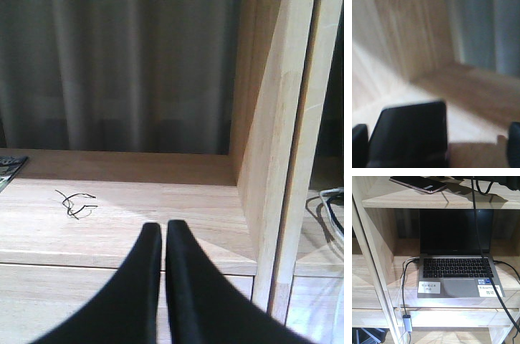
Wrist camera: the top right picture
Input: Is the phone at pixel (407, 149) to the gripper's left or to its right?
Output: left
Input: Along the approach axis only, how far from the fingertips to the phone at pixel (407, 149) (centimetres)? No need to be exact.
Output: roughly 6 centimetres
